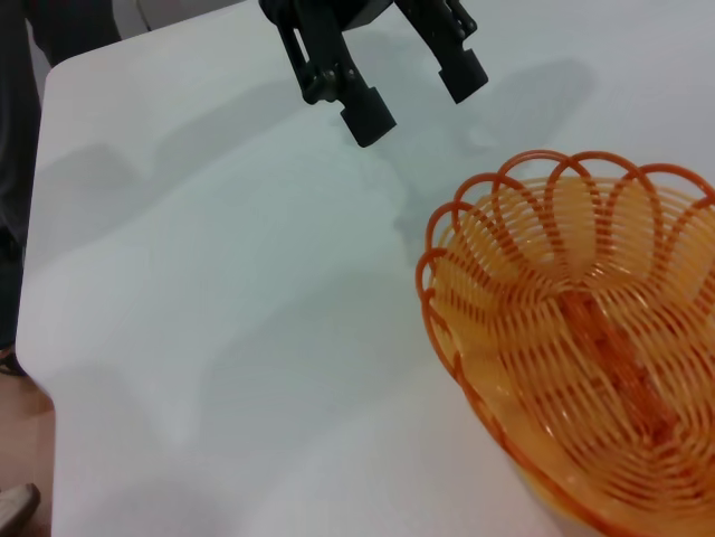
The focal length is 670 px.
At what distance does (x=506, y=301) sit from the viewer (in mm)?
303

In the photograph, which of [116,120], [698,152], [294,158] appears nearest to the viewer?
[698,152]

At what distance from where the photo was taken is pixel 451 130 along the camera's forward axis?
452 mm

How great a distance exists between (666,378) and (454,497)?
97 mm

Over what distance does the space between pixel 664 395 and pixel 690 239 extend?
2.67 inches

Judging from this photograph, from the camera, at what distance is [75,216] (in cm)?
45.5

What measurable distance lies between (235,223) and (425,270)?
0.542ft

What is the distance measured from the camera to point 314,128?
0.484 m

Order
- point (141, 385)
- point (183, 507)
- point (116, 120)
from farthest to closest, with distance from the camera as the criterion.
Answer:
point (116, 120), point (141, 385), point (183, 507)

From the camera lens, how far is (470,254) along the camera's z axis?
30.3cm

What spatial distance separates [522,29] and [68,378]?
40.9 centimetres

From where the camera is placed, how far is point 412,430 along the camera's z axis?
0.295 metres

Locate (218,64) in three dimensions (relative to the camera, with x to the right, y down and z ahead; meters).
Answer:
(-0.125, -0.176, 0.581)

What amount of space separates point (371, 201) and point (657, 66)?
22.1 centimetres

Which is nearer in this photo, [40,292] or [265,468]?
[265,468]

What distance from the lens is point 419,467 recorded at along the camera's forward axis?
28.2cm

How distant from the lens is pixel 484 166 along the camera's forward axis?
0.418 metres

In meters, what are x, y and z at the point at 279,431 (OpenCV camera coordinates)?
(-0.038, 0.072, 0.306)

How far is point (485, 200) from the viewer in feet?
1.024

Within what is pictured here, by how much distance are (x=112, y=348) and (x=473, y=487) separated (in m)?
0.203

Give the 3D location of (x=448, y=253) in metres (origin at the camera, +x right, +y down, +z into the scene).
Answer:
(0.036, -0.007, 0.293)

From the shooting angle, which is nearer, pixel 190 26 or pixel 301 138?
pixel 301 138
